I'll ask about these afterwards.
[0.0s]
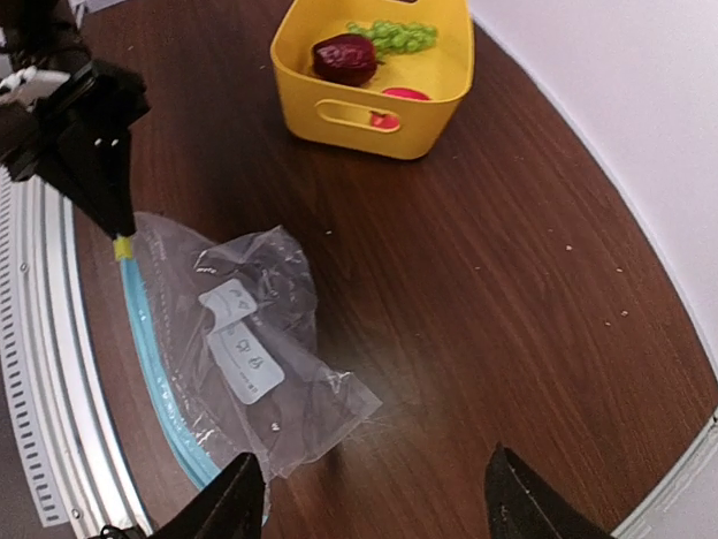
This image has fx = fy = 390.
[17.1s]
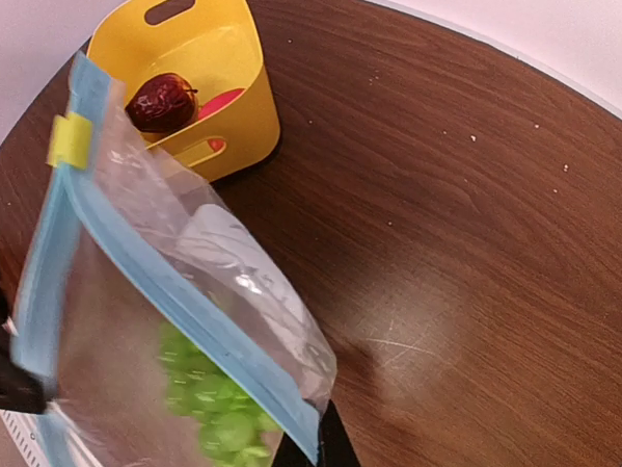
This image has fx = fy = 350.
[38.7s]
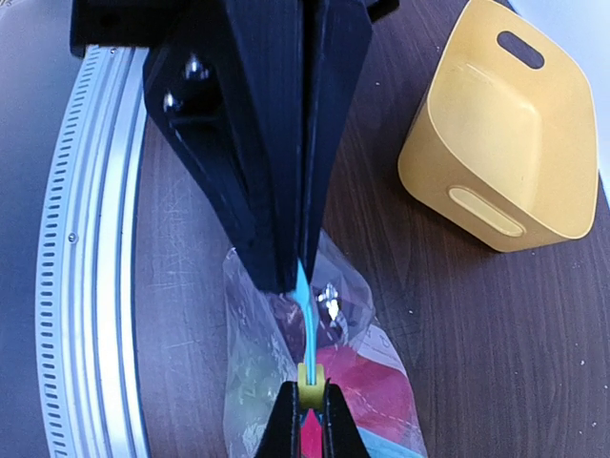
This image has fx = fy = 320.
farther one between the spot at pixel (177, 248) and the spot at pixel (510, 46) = the spot at pixel (510, 46)
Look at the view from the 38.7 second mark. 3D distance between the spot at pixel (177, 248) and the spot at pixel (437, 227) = 0.271 m
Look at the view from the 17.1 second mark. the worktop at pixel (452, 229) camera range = 0.316 m
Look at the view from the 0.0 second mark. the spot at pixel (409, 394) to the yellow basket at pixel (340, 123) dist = 0.279 m
